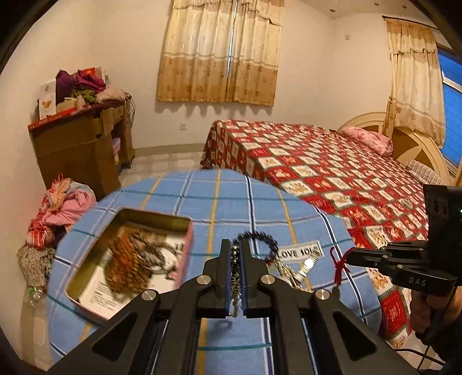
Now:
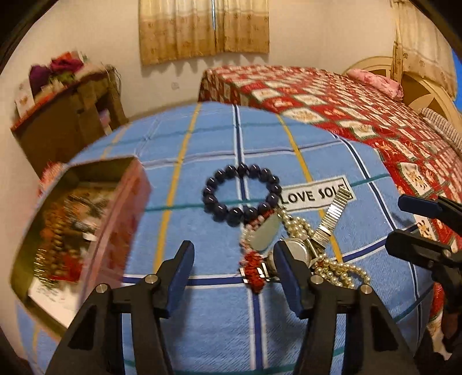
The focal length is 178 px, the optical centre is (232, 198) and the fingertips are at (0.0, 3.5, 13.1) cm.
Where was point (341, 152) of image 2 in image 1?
[319, 224]
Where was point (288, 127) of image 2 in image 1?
[285, 201]
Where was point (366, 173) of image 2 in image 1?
[334, 239]
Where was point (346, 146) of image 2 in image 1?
[323, 220]
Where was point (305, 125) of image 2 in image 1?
[298, 200]
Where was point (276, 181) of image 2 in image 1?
[275, 243]
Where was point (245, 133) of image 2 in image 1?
[256, 206]
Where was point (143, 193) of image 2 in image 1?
[191, 243]
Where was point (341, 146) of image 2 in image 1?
[320, 220]
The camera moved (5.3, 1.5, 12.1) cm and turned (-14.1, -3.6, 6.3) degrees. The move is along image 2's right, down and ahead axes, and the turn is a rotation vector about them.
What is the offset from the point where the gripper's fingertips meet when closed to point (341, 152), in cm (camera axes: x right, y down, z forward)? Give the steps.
Same point in image 1: (319, 224)
Lens distortion: too large to triangulate
Depth by eye ≈ 20.4 cm
Right of the camera ≈ 14.8 cm
Down from the camera ≈ -6.3 cm
From the fingertips = (right, down, depth) - fingertips = (14.8, -6.3, 20.4) - (0.0, 3.5, 13.1) = (14.8, -9.8, 7.3) cm
Would closing now pinch that exact spot? no
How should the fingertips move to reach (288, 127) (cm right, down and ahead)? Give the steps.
Same point in image 1: (285, 201)
Lens distortion: too large to triangulate
Depth by eye ≈ 26.9 cm
Right of the camera ≈ 9.3 cm
Down from the camera ≈ -12.0 cm
From the fingertips = (right, down, depth) - fingertips = (9.3, -12.0, 26.9) - (0.0, 3.5, 13.1) = (9.3, -15.5, 13.8) cm
Would closing now pinch that exact spot? no
